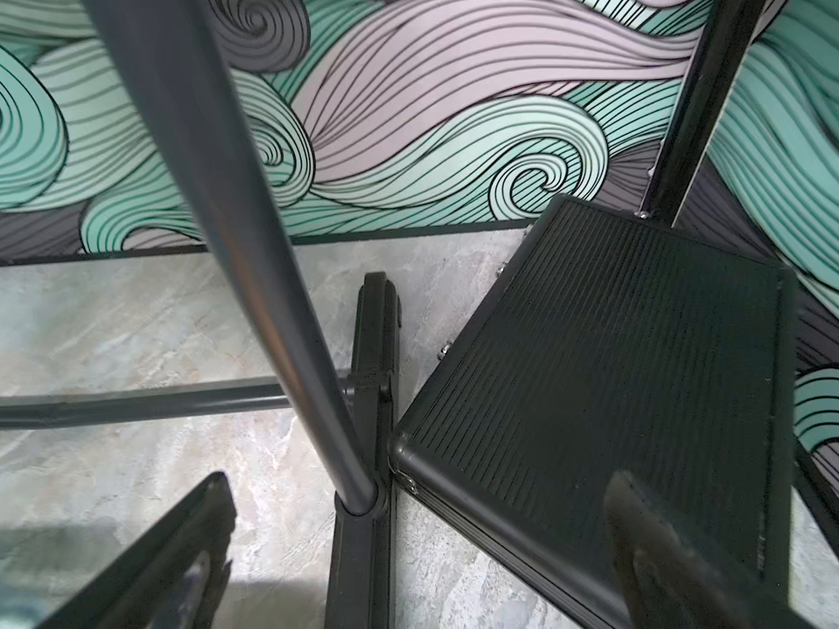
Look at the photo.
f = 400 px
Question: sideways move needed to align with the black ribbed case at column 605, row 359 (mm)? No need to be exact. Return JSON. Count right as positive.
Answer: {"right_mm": 135}

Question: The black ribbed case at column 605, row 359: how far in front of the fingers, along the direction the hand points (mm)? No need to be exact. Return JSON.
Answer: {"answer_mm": 169}

